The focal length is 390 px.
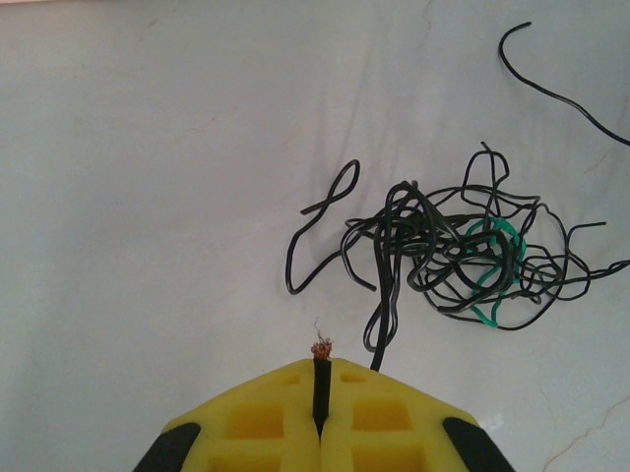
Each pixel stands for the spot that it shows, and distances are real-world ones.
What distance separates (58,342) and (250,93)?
16.6 cm

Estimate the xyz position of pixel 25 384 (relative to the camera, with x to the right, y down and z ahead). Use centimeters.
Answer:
(-13.1, 6.7, 17.2)

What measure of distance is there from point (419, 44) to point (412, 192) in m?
0.116

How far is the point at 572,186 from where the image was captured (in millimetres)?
262

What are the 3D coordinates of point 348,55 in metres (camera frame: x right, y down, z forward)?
(0.022, -0.118, 0.253)

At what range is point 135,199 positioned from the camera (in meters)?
0.203

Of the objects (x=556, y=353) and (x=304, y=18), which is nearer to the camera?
(x=556, y=353)

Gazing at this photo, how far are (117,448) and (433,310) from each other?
0.172 meters

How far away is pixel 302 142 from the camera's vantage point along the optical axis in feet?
0.756

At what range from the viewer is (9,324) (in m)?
0.177

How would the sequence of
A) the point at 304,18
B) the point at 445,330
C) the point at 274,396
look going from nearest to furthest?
the point at 274,396, the point at 445,330, the point at 304,18

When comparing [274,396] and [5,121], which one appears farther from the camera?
[5,121]

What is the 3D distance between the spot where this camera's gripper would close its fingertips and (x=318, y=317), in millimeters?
113

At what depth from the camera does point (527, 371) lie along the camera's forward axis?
0.222 metres

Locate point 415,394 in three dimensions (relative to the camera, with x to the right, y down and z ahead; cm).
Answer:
(1.9, 3.0, 7.3)

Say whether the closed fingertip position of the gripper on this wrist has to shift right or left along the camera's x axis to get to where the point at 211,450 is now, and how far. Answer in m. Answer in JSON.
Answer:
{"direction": "left", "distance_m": 0.017}

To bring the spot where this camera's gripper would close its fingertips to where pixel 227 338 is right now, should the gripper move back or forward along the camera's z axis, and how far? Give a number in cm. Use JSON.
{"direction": "forward", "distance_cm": 10.1}

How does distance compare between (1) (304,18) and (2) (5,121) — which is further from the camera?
(1) (304,18)

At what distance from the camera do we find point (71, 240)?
0.628 ft

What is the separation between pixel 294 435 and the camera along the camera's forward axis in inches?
2.40

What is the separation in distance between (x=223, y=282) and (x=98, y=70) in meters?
0.141

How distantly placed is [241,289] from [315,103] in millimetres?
122

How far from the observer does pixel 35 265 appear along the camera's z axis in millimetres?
185

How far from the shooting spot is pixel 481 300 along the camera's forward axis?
222mm

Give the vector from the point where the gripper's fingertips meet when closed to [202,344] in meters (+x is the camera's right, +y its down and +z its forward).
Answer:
(-0.058, 0.019, 0.098)

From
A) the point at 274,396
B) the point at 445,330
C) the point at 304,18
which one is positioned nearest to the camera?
the point at 274,396

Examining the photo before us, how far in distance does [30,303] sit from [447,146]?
248 mm
